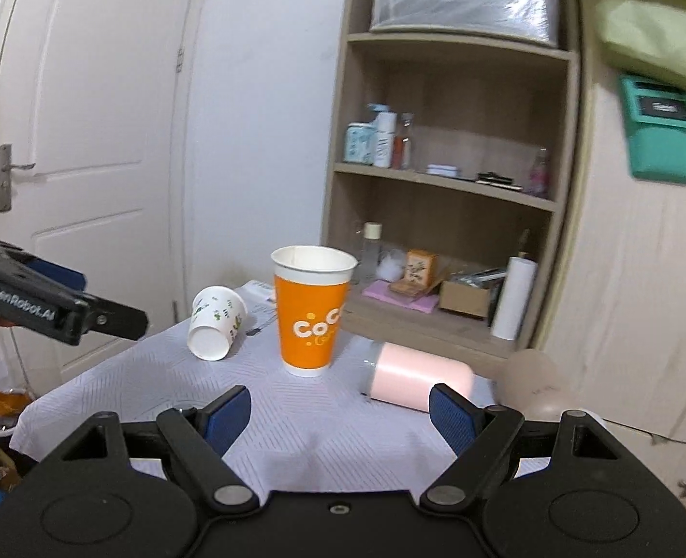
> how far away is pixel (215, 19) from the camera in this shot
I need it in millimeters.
about 1160 millimeters
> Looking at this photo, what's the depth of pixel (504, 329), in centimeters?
about 73.5 centimeters
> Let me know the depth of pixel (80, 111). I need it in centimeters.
about 86.1 centimeters
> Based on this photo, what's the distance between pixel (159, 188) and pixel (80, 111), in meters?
about 0.493 meters
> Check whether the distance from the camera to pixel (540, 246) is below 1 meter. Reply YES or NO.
YES
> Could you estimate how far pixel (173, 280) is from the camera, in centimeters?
about 148.4 centimeters
